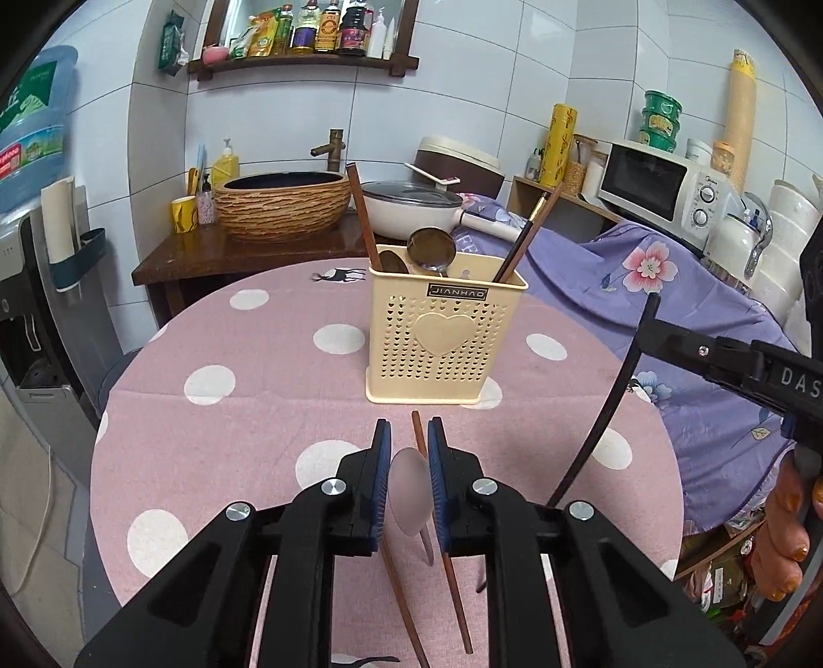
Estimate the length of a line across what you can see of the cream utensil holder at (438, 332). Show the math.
Physical span ≈ 12.9 cm
Opposite edges: (370, 323), (507, 328)
Span in the image = √((507 − 370)² + (328 − 323)²) = 137 px
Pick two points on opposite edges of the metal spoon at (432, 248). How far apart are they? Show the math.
Physical span ≈ 4.6 cm
Opposite edges: (409, 238), (453, 258)
Span in the image = √((453 − 409)² + (258 − 238)²) = 48 px
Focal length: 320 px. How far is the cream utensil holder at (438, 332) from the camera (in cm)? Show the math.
Distance = focal length × physical span ÷ span in the image = 320 × 12.9 ÷ 137 = 30.1 cm
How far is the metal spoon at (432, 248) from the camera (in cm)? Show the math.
Distance = focal length × physical span ÷ span in the image = 320 × 4.6 ÷ 48 = 30.7 cm
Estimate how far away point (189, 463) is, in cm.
23.4
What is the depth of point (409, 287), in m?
0.256
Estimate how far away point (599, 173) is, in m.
0.844
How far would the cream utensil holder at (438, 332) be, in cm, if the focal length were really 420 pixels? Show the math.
Distance = focal length × physical span ÷ span in the image = 420 × 12.9 ÷ 137 = 39.5 cm
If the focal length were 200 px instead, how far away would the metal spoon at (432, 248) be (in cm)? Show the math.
Distance = focal length × physical span ÷ span in the image = 200 × 4.6 ÷ 48 = 19.2 cm
